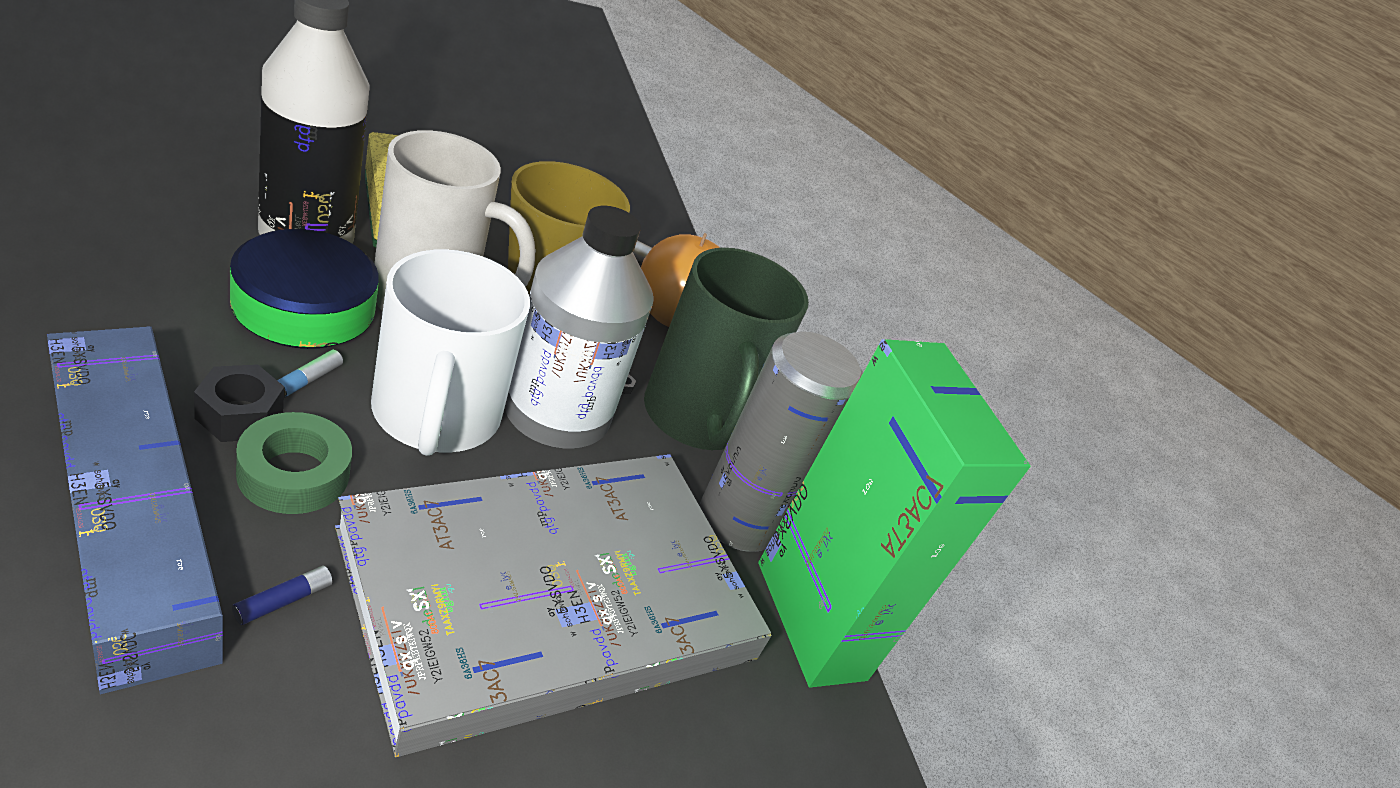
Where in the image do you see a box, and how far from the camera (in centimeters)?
[133,511], 42.3 centimeters

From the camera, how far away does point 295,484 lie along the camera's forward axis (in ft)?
1.589

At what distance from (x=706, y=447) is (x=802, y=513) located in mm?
121

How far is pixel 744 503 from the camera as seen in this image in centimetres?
54.5

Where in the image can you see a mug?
(445, 353)

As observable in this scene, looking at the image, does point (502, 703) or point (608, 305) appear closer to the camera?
point (502, 703)

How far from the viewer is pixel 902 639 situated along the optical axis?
147.9 cm

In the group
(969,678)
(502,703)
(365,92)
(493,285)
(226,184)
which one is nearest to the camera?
(502,703)

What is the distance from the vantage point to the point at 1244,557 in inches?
75.98

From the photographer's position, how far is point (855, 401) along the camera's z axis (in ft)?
1.578

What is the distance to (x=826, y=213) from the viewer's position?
249.8cm

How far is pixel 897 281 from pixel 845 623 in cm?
194.3

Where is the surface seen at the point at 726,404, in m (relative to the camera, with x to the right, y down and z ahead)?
(0.017, 0.007, 0.605)

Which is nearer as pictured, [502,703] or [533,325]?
[502,703]

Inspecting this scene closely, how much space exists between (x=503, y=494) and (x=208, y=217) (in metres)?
0.315

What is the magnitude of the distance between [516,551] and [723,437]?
149mm

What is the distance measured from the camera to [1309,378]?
91.74 inches

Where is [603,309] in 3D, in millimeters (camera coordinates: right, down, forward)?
(-53, -47, 528)

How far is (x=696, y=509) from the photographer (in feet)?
1.816
